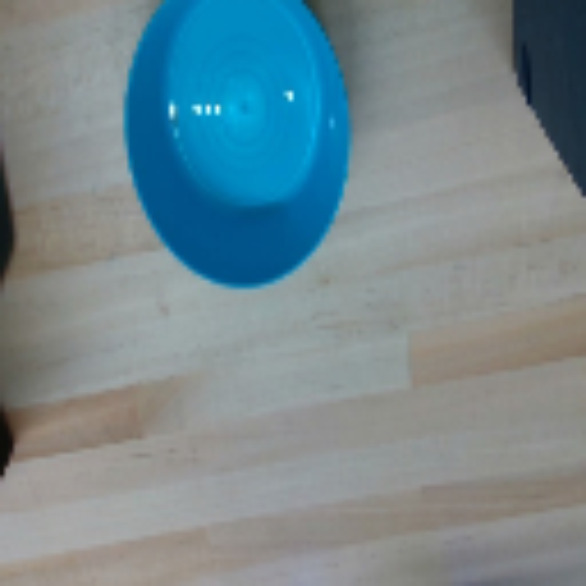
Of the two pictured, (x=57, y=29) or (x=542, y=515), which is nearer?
(x=57, y=29)

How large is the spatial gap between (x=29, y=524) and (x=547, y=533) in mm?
412

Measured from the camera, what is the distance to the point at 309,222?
13.48 inches

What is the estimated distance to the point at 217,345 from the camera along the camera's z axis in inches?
15.66

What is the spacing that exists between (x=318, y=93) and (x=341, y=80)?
2.7 cm

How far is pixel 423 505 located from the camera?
44.8 cm

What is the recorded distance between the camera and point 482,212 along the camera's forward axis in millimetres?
367

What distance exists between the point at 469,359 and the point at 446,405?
32 millimetres

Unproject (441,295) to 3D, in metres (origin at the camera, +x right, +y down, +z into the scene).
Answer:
(0.101, 0.002, 0.385)

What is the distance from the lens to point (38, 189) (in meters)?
0.365

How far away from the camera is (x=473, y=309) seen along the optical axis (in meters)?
0.389

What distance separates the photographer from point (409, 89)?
0.341m

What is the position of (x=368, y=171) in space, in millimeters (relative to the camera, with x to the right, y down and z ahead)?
(47, -57, 357)

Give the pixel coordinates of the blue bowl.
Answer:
(235, 139)

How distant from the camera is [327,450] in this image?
0.429 m

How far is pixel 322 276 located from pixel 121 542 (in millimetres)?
238
